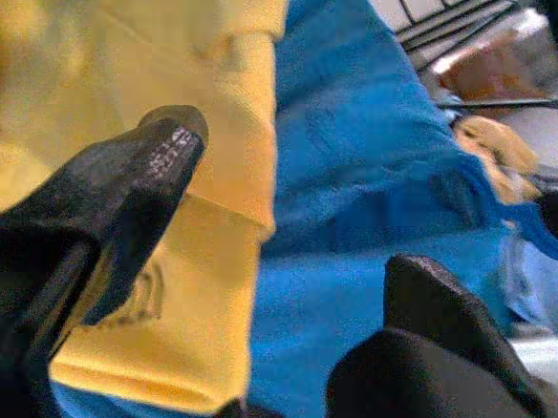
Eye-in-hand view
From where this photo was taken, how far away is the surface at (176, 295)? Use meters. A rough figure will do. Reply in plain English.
0.11 m or so.
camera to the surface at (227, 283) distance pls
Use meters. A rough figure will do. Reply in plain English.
0.12 m.
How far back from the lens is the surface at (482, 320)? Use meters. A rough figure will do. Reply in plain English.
Maybe 0.07 m.
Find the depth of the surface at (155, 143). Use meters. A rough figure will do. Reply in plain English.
Looks like 0.07 m.
